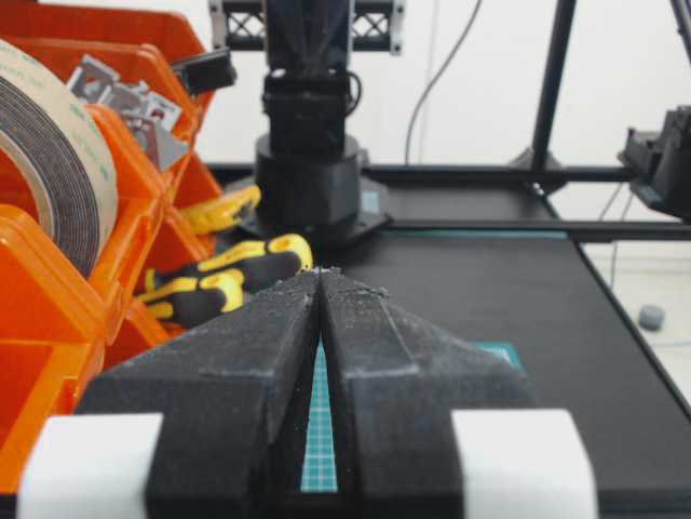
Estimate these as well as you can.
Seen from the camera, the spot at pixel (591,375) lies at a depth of 56.2 cm.
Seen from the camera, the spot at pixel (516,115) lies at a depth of 124.5 cm.
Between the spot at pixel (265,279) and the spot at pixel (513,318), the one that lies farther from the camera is the spot at pixel (513,318).
